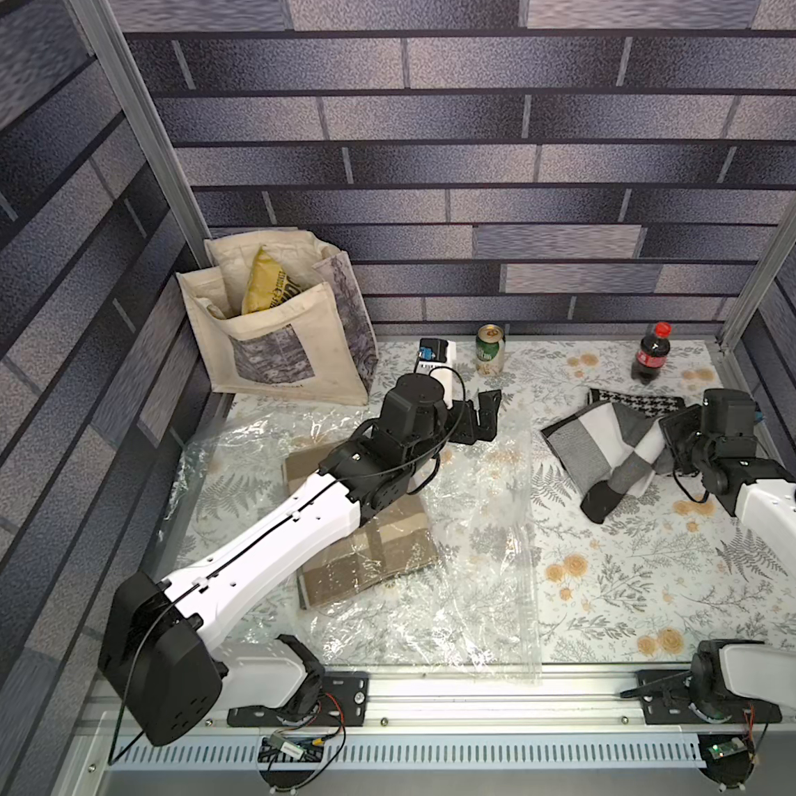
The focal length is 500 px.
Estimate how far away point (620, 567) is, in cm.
88.4
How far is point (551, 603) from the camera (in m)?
0.846
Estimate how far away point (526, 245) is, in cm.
108.3
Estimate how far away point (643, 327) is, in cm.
125.3
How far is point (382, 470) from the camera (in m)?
0.555
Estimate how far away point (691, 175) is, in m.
0.965
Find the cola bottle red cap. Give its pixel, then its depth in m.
(654, 352), 1.068 m
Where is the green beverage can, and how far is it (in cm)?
(490, 339), 108.6 cm
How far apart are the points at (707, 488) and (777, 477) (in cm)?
8.4
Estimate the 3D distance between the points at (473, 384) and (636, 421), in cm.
36.7
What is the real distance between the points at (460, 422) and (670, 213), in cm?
67.9
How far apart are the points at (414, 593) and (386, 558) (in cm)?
7.2
